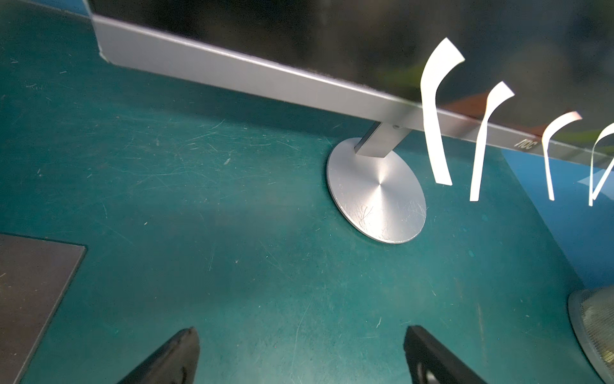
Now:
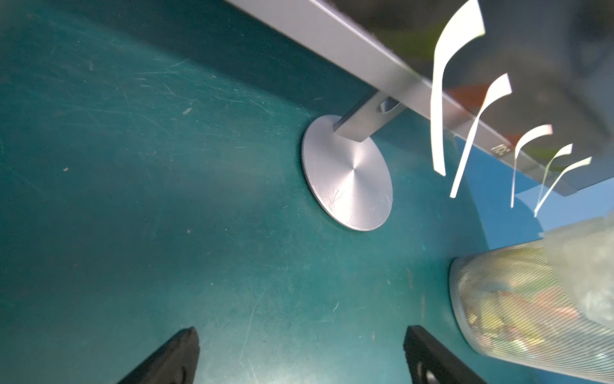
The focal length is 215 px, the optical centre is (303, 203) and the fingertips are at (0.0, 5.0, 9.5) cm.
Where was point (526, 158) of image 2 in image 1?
[562, 146]
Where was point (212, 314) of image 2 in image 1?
[262, 334]
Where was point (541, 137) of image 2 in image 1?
[570, 123]
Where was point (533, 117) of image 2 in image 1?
[552, 108]
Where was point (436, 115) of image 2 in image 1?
[433, 132]
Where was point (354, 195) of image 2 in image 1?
[383, 209]
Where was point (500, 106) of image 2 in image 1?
[508, 107]
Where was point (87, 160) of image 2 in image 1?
[159, 214]
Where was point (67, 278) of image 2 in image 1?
[150, 307]
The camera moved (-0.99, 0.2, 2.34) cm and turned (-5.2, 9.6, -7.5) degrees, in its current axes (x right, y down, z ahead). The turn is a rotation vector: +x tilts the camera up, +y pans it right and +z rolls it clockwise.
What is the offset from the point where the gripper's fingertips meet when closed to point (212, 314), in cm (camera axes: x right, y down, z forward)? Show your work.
Match in image 1: (262, 334)
Lens distortion: small
Without the rotation = (262, 334) rotated by (5.2, -9.6, 7.5) degrees = (210, 306)
Shift in y = 306 − 314 = -8 px, too small to triangulate
Depth ≈ 20.3 cm
Right of the camera ≈ -8.6 cm
Down from the camera ≈ 9.8 cm
From the fingertips = (right, down, depth) − fingertips = (-8.6, 9.8, 20.3) − (0.0, 5.0, 9.5) = (-8.6, 4.8, 10.8) cm
Would closing now pinch that exact spot? no
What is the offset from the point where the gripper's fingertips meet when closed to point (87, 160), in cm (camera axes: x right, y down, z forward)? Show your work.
Match in image 1: (159, 214)
Lens distortion: small, but non-square pixels can throw off triangulation
Depth ≈ 18.6 cm
Right of the camera = (x − centre x) × depth ÷ focal length = (87 − 303) × 18.6 ÷ 215 = -18.7 cm
Down from the camera = (y − centre y) × depth ÷ focal length = (160 − 203) × 18.6 ÷ 215 = -3.7 cm
From the fingertips = (right, down, depth) − fingertips = (-18.7, -3.7, 18.6) − (0.0, 5.0, 9.5) = (-18.7, -8.7, 9.1) cm
Would closing now pinch that exact spot? no
